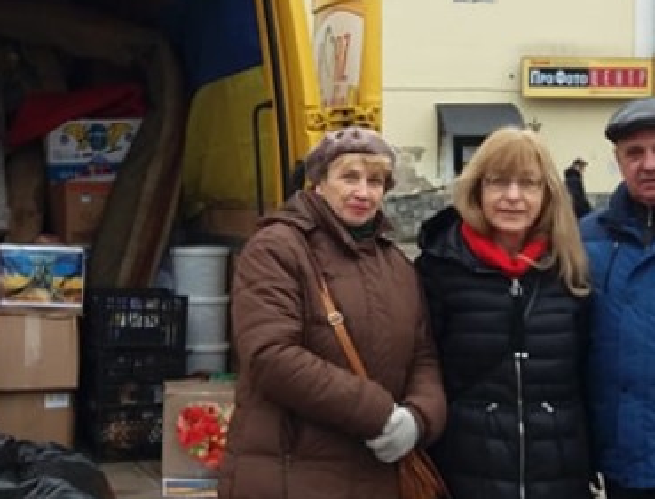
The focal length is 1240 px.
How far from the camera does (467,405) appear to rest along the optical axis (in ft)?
9.62

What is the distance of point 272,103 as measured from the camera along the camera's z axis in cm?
435

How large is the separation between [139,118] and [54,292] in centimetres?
128

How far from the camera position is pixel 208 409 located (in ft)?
13.3

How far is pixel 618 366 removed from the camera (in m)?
2.99

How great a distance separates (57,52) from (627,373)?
12.0 feet

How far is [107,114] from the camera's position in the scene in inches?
220

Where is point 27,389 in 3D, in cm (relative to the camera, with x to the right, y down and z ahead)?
(-107, 50, 442)

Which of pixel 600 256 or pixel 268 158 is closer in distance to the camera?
pixel 600 256

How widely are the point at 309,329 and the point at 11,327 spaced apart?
1.91 metres

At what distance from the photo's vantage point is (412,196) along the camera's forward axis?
78.8 ft

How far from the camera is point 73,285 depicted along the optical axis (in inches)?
180

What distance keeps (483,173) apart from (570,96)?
75.1 feet

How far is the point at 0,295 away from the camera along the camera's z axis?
4519 mm

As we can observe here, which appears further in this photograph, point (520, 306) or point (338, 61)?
point (338, 61)

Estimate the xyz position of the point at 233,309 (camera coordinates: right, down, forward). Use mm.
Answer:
(-220, 141, 2900)

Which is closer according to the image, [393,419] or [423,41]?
[393,419]

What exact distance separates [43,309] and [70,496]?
1.42 m

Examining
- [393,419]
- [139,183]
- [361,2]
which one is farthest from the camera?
[139,183]

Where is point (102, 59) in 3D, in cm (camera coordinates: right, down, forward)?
(-103, -87, 572)

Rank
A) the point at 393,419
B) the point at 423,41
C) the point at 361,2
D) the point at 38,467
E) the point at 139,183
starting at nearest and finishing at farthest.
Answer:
the point at 393,419
the point at 38,467
the point at 361,2
the point at 139,183
the point at 423,41

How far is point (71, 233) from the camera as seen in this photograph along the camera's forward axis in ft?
17.8

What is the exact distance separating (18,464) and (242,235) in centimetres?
181
